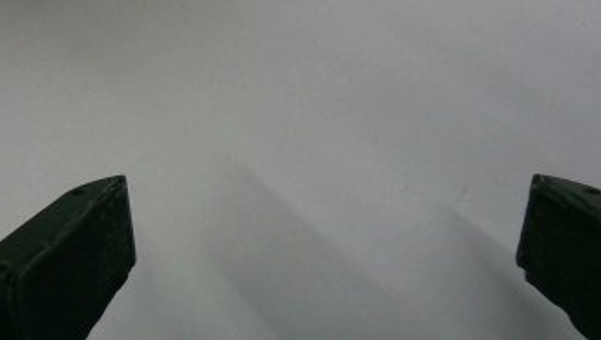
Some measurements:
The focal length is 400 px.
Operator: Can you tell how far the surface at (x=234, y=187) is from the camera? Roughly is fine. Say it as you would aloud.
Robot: one hundred twenty-nine millimetres
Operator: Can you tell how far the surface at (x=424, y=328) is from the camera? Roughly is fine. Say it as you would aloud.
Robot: one hundred six millimetres
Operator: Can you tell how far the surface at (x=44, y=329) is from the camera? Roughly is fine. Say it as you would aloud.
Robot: sixty-one millimetres
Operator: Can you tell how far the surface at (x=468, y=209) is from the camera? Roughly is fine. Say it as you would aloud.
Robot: one hundred nineteen millimetres
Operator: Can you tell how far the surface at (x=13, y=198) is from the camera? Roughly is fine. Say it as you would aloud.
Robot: one hundred thirty-five millimetres
